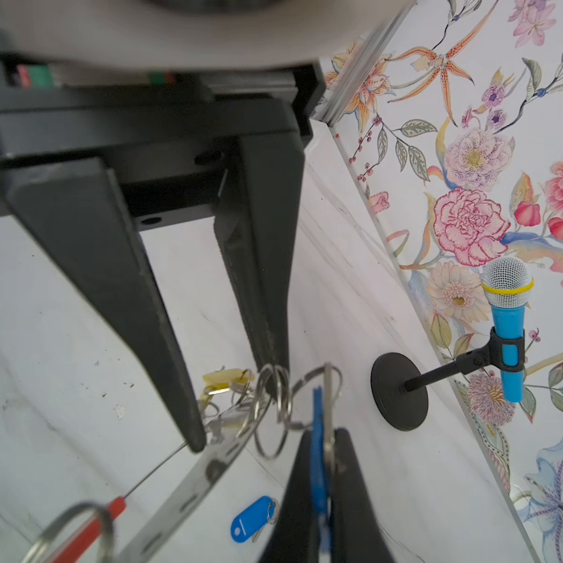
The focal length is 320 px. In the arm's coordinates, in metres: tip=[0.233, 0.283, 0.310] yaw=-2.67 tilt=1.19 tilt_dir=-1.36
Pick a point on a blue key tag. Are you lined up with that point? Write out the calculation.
Blue key tag: pixel (250, 521)
Spot straight below the gripper: (146, 498)
Error right in the image ≈ 0.105 m
Error up in the image ≈ -0.016 m
Image right, in the arm's axes = (cos(yaw), sin(yaw)) = (cos(-2.67), sin(-2.67)) = (-0.891, -0.454)
Image up, in the arm's axes = (-sin(yaw), cos(yaw)) = (0.454, -0.891)
Move = error right × image right + error up × image up = 0.105 × (-0.891, -0.454) + (-0.016) × (0.454, -0.891) = (-0.101, -0.033) m
Target = tip + move = (0.233, 0.283) + (-0.101, -0.033) = (0.132, 0.250) m
Length of the move = √((-0.101)² + (-0.033)²) = 0.106 m
Lined up (within 0.02 m)? 0.106 ≥ 0.02, so no
